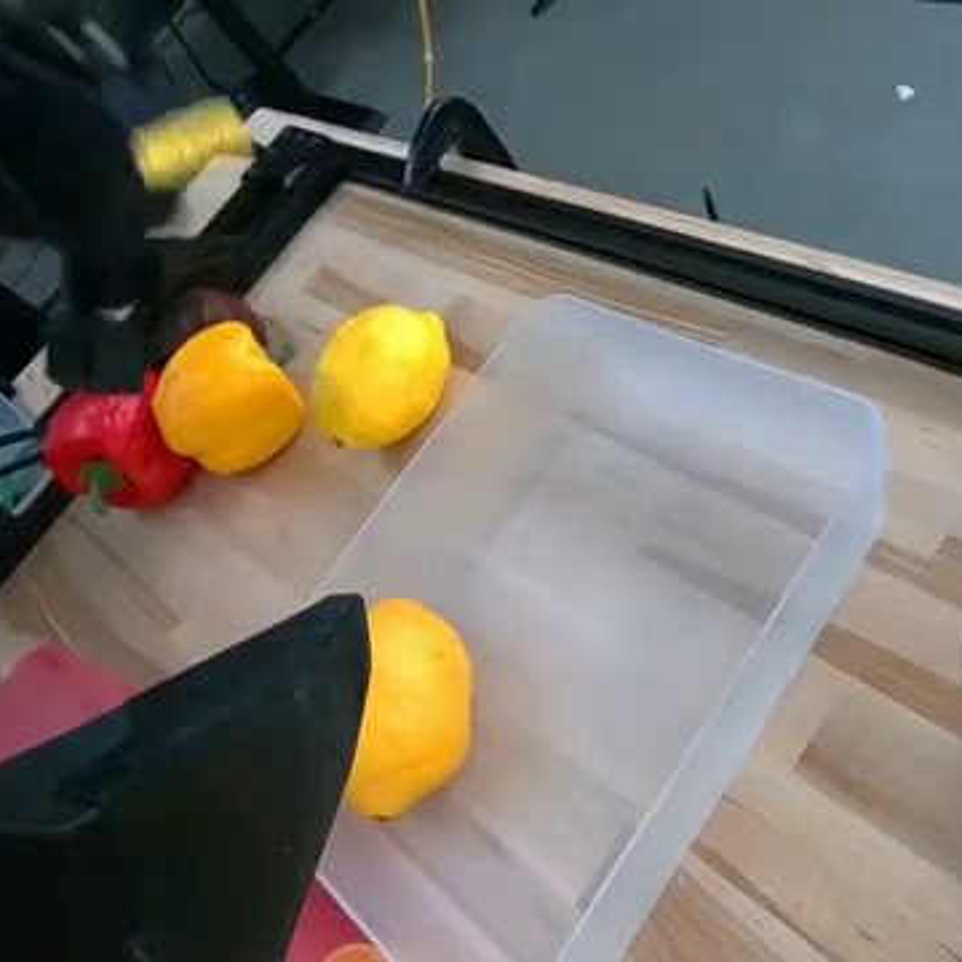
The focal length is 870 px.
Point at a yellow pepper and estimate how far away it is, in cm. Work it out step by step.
Pixel: (228, 399)
Edge pixels: (179, 350), (267, 458)
Apparent size = √((267 − 179)² + (458 − 350)²) = 139 px
Physical size ≈ 7.9 cm
Depth = focal length × physical size / apparent size = 870 × 7.9 / 139 = 49.4 cm
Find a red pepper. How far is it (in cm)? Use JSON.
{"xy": [108, 458], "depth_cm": 51.3}
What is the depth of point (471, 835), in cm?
36.9
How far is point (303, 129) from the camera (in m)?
0.684
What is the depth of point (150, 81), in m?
0.323
